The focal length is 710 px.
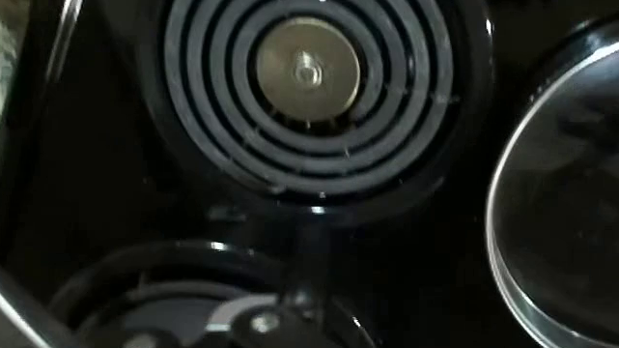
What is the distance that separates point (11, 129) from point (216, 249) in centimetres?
13.0

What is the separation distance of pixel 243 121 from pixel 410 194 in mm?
98

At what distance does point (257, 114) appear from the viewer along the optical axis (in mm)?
377

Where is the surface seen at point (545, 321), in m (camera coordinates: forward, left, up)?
(0.378, -0.130, -0.082)

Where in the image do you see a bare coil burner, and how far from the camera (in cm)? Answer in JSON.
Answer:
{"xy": [307, 72], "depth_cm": 36.3}

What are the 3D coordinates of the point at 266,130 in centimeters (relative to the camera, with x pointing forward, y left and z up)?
(38.0, 2.2, 2.3)

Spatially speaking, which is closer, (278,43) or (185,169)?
(278,43)

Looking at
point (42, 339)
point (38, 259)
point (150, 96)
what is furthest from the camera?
point (38, 259)

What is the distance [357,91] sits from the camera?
14.25 inches

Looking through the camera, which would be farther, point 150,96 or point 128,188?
point 128,188

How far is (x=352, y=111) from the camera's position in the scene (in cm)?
36.7

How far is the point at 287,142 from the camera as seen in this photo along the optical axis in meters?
0.380

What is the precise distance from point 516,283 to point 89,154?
0.812 feet

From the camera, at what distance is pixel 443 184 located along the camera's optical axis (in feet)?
1.264

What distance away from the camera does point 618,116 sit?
1.095 feet

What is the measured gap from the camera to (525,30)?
1.141 feet

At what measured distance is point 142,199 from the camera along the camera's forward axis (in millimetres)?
421

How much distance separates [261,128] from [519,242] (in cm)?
14.9
